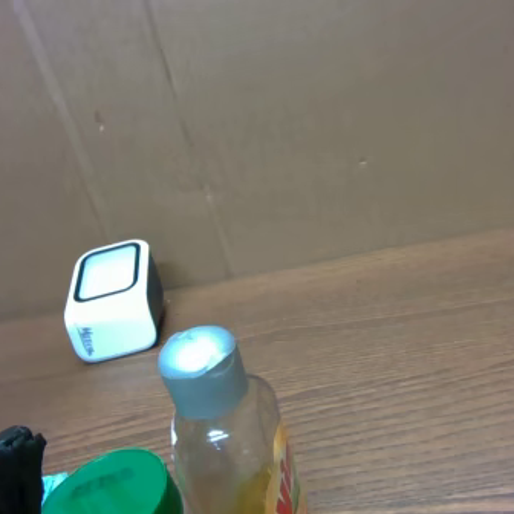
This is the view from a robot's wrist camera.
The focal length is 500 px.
> A gripper sweeps horizontally across the image from the left edge to the right edge. Which does it pass first, the green-lidded jar or the silver cap near <201, 364>?
The green-lidded jar
> With left and right reversed by mistake, which of the silver cap near <201, 364> or the green-lidded jar would be picked as 'the one on the right'?
The green-lidded jar
